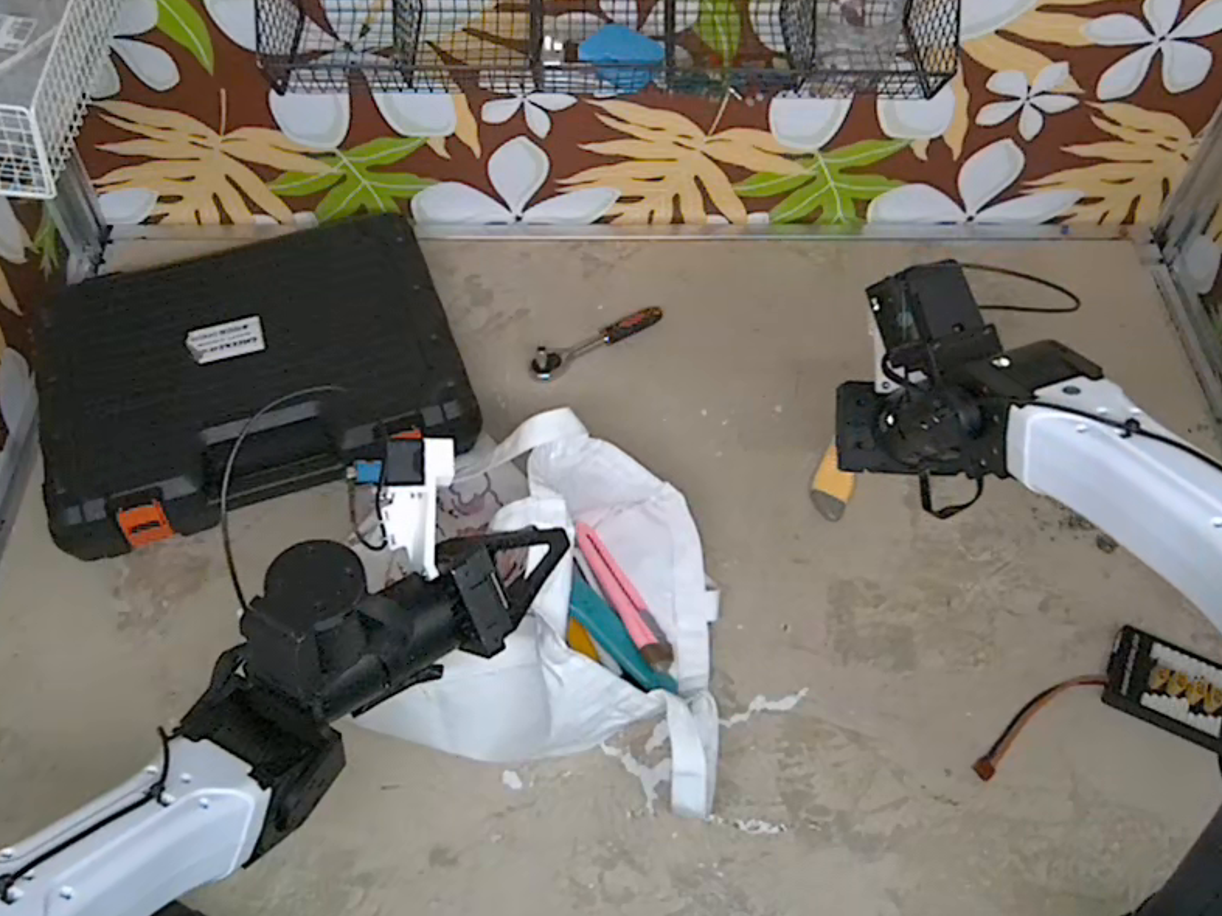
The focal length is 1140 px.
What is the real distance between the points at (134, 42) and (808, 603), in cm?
80.9
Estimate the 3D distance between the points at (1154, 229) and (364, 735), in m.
1.00
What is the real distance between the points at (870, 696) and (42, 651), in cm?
67.9
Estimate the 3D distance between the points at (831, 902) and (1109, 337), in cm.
65.4
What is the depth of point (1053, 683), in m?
0.92
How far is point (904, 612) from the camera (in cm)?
96.1
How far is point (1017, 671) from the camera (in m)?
0.93
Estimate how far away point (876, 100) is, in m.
1.14
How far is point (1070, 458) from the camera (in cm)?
61.0
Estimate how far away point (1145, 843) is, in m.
0.84
